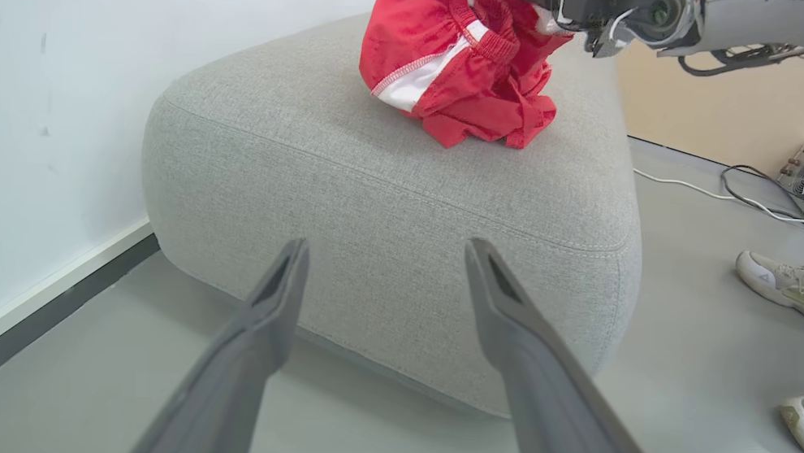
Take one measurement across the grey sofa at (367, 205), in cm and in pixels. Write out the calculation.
Actual size: about 51.4 cm
Opposite edges: (142, 172), (642, 247)
Size in the image = sqrt((642 - 142)^2 + (247 - 172)^2) = 506 px
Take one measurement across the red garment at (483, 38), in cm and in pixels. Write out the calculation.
Actual size: about 16.7 cm
Opposite edges: (371, 14), (552, 53)
Size in the image = sqrt((552 - 371)^2 + (53 - 14)^2) = 185 px
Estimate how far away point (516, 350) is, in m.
0.091
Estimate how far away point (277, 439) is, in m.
0.461
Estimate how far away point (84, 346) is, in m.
0.501
